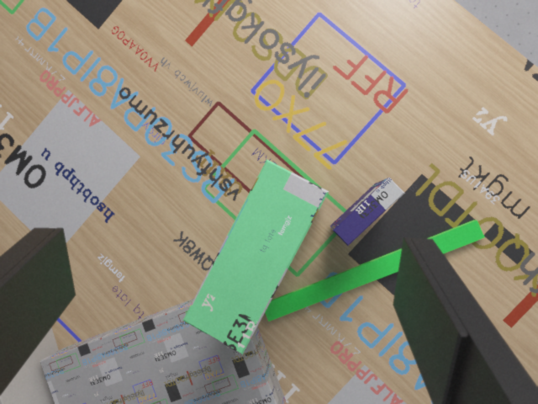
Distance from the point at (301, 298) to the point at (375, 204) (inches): 4.5
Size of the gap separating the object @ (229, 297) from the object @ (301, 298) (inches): 0.3
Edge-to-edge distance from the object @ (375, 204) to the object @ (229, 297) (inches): 0.6
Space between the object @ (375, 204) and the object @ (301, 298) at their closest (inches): 1.0
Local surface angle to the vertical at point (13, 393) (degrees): 0
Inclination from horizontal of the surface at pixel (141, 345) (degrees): 0
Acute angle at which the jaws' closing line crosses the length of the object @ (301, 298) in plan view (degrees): 24
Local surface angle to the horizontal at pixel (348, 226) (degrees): 0
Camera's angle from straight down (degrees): 7
